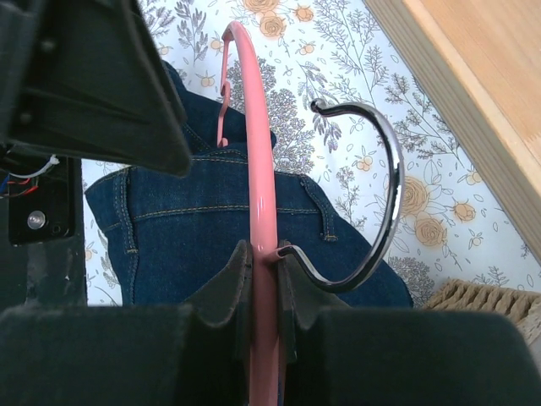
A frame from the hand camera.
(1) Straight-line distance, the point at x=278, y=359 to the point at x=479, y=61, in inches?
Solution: ~14.6 inches
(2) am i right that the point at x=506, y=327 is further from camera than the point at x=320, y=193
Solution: no
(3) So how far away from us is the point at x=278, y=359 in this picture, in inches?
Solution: ~4.6 inches
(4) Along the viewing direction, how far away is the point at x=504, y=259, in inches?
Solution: ~12.1 inches
